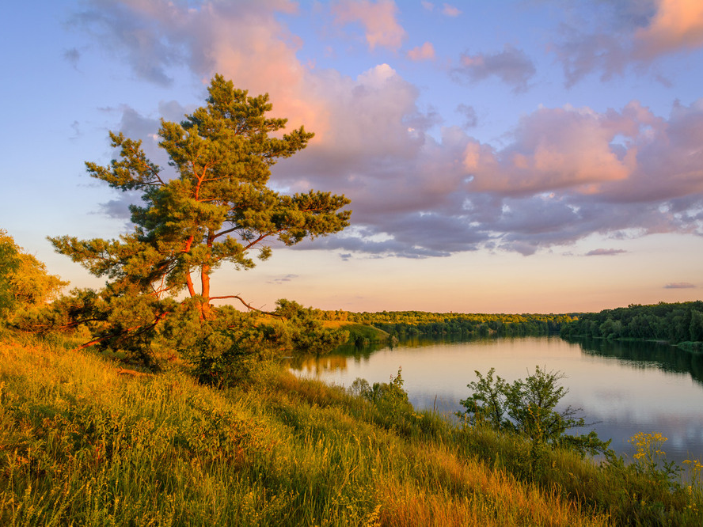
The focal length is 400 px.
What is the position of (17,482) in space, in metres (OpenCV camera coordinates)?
(-2.81, 1.84, 3.33)

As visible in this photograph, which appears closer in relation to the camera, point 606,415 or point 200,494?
point 200,494

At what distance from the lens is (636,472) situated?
641cm

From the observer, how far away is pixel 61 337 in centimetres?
1280

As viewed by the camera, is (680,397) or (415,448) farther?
(680,397)

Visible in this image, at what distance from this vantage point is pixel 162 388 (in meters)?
7.53

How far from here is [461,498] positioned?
4.48 metres

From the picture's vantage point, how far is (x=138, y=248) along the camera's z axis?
41.0 feet

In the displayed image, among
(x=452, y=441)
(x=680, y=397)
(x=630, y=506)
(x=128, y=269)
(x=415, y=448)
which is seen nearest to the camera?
(x=630, y=506)

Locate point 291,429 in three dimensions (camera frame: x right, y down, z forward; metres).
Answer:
(-1.03, 2.85, 6.85)

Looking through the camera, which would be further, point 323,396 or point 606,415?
point 606,415

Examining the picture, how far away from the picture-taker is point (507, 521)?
3.69 m

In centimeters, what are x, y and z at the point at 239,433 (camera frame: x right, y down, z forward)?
(-137, 207, 486)

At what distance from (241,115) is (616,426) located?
83.6 feet

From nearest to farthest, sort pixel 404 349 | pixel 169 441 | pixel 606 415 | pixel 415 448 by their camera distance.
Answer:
pixel 169 441 < pixel 415 448 < pixel 606 415 < pixel 404 349

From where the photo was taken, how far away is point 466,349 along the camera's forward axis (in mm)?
72498

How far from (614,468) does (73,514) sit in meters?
7.43

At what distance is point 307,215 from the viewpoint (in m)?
13.9

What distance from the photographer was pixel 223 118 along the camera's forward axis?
16204mm

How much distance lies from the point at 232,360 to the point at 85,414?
6471 millimetres

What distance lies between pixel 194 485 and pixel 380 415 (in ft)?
24.9

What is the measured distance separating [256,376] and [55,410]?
693 cm

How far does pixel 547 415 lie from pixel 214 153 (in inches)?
516
